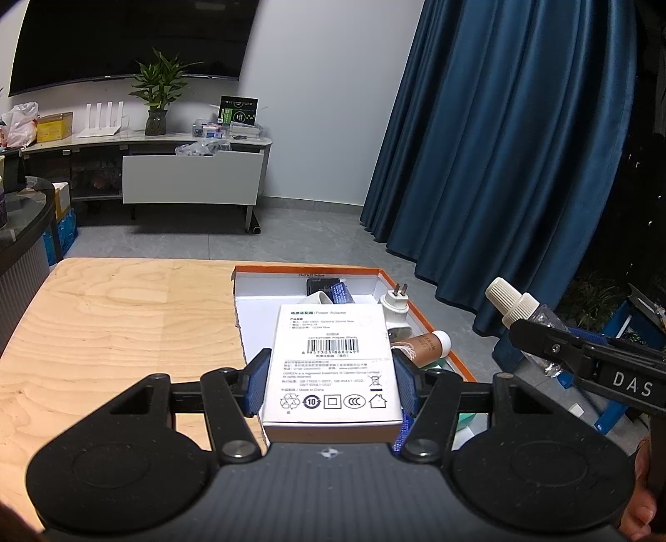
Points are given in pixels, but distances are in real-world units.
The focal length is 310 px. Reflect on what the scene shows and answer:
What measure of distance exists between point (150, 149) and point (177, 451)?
1.43 m

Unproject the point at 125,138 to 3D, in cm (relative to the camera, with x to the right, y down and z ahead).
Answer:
(-91.4, -65.0, 104.9)

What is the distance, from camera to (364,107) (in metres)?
1.62

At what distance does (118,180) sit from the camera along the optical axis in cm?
113.0

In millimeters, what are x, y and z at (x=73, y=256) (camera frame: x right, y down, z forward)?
(-1092, -119, 980)

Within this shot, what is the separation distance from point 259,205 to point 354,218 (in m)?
0.63

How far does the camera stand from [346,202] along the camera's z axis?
2002mm

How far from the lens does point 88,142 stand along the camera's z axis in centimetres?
94.6

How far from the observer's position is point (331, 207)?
198.4cm

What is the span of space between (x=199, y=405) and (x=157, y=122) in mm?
1507

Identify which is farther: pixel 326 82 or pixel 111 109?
pixel 326 82

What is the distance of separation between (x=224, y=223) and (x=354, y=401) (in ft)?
5.14

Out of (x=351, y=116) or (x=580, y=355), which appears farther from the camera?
(x=351, y=116)

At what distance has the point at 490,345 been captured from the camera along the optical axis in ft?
3.88

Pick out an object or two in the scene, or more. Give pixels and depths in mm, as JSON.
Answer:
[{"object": "white power adapter box", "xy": [331, 367], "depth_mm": 124}, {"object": "shallow orange-rimmed tray", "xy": [308, 269], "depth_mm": 445}, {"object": "white two-pin plug", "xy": [394, 304], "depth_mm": 388}, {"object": "white cap", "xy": [444, 342], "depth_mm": 343}, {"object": "counter", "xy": [104, 325], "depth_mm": 308}]

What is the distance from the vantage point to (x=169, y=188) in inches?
44.42

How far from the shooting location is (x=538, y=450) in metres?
0.05

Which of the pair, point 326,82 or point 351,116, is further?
point 351,116
